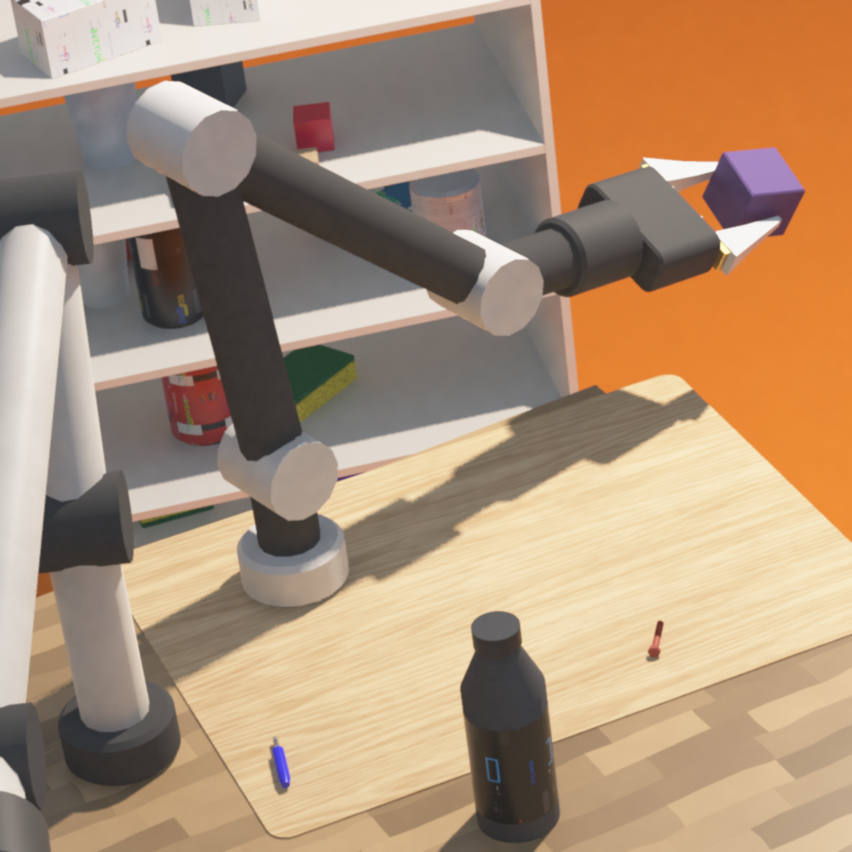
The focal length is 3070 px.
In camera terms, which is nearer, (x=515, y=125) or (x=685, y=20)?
(x=515, y=125)

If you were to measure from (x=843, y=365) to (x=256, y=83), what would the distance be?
1020 millimetres

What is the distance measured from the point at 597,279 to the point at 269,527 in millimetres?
302

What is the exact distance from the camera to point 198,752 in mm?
2013

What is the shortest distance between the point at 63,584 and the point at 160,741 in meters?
0.134

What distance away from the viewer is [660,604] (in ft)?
6.863

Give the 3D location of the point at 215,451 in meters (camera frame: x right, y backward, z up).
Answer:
(-0.228, -3.326, -0.027)

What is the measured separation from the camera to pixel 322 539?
7.021 feet

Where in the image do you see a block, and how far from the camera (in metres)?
(752, 189), 2.286 metres

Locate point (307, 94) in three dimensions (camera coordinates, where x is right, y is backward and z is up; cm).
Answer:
(-12.6, -327.8, 35.4)

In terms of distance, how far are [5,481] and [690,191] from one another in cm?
275.0

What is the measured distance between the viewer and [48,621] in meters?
2.156

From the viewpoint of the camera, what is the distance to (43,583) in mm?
3757

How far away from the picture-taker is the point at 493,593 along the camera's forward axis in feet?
6.968

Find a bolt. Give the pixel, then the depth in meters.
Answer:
(656,640), 2.048 meters

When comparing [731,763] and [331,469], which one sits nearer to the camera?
[731,763]

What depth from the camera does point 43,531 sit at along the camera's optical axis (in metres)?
1.894

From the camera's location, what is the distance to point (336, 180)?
2.030m

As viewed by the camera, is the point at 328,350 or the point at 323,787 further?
the point at 328,350
